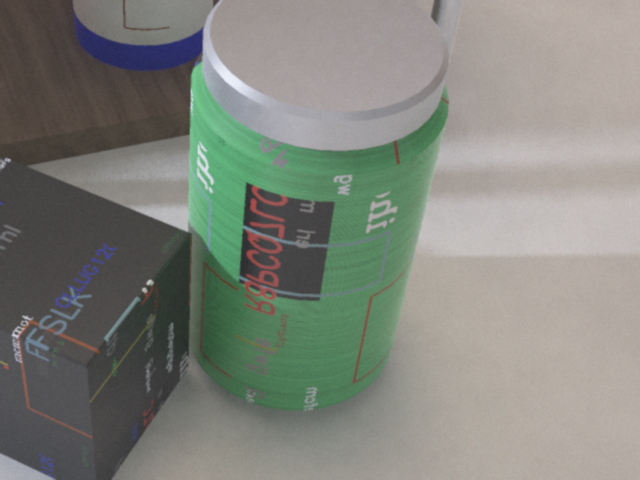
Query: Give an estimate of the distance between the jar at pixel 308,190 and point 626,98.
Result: approx. 30.0cm
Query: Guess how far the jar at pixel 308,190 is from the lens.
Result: approx. 33.3cm
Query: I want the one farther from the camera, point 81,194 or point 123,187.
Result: point 123,187
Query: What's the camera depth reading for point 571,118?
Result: approx. 56.1cm
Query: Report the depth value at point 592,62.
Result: approx. 59.7cm
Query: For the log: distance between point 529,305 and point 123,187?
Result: approx. 18.5cm
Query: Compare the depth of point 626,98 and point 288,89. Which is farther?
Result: point 626,98
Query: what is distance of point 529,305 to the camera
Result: approx. 47.0cm
